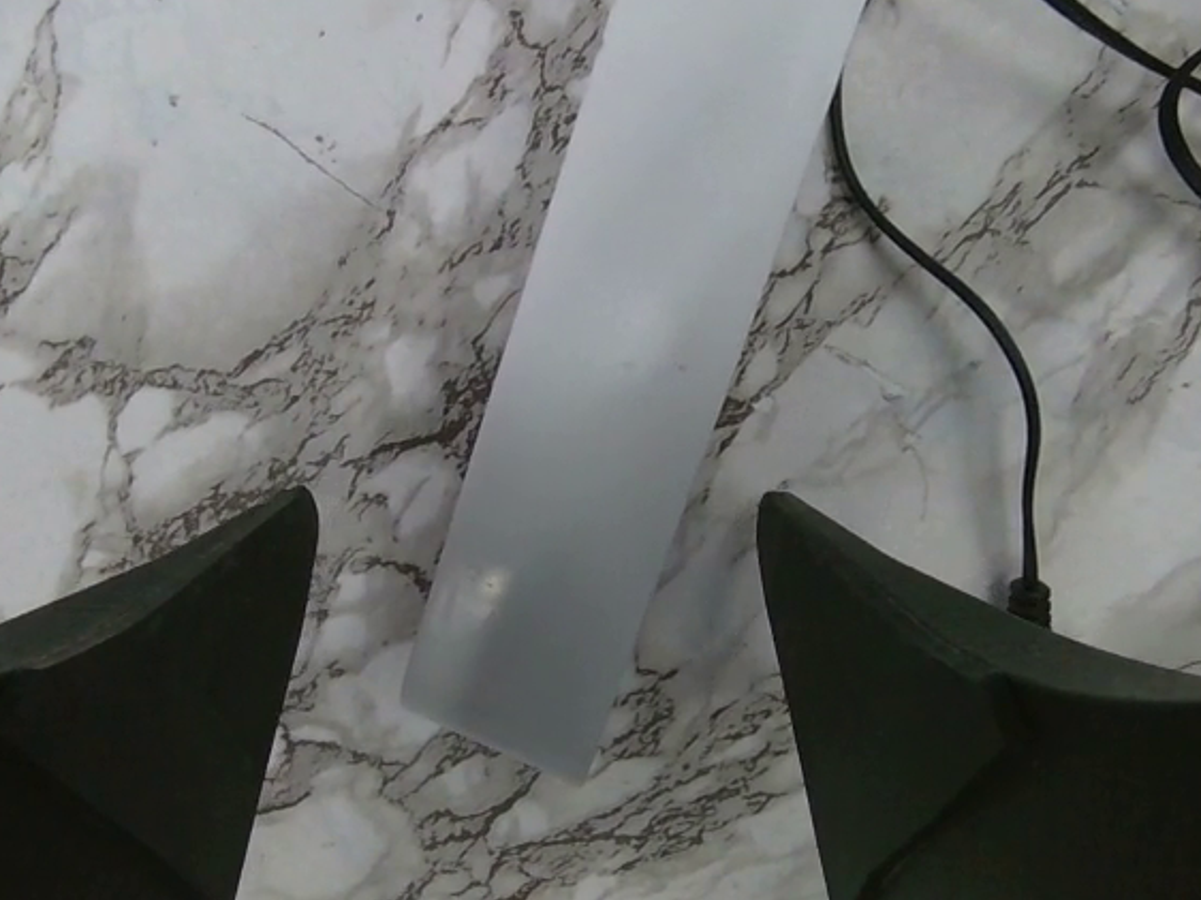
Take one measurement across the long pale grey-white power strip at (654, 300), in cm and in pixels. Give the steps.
Actual span ~ 3.0 cm
Endpoints: (534, 257), (746, 333)
Apparent span = sqrt((746 - 534)**2 + (333 - 257)**2) = 225 px
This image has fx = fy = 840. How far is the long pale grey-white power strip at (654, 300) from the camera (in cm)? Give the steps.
Depth = focal length * actual span / apparent span = 840 * 3.0 / 225 = 11.2 cm
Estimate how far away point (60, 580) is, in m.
0.188
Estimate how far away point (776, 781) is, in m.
0.169
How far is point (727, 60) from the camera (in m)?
0.105
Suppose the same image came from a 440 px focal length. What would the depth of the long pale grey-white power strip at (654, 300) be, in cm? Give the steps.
Depth = focal length * actual span / apparent span = 440 * 3.0 / 225 = 5.9 cm
